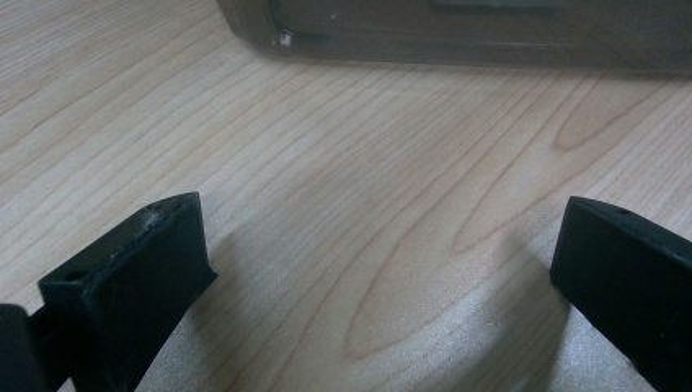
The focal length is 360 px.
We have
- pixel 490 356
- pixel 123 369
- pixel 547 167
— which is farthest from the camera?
pixel 547 167

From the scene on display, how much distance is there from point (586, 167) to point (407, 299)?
2.87 inches

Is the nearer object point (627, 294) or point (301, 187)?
point (627, 294)

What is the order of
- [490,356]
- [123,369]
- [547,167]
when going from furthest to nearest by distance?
[547,167]
[490,356]
[123,369]

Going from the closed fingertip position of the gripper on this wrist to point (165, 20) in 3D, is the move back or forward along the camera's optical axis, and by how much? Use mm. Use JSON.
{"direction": "forward", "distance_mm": 23}

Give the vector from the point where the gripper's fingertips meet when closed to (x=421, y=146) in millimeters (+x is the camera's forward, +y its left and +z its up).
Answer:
(1, -15, 24)

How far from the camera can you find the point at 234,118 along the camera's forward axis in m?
0.12

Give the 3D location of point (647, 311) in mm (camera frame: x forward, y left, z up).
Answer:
(64, -55, -21)

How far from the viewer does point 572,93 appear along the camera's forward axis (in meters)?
0.12

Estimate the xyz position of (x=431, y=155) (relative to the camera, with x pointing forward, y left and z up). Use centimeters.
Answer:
(11.3, -2.7, 1.3)

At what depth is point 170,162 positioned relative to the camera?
111 mm

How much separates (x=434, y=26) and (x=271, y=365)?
0.12 meters

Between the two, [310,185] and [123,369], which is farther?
[310,185]

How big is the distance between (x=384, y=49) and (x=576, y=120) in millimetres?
71

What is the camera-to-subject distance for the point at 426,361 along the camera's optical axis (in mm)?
88

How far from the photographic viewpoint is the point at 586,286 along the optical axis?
77mm

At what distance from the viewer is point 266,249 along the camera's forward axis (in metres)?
0.10

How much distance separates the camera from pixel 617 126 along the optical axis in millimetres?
119

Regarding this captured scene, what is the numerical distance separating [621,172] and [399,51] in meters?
0.08

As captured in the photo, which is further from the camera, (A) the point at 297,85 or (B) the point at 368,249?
(A) the point at 297,85

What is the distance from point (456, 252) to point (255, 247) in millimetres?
57

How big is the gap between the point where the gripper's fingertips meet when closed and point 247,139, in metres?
0.05

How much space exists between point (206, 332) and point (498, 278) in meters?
0.08

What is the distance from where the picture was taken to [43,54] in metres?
0.13

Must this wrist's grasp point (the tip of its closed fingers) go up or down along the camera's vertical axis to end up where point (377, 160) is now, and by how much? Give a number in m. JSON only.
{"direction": "up", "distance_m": 0.019}

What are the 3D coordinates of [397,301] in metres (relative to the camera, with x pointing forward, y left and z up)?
(0.094, -0.014, -0.028)

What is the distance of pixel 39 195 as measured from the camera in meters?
0.10
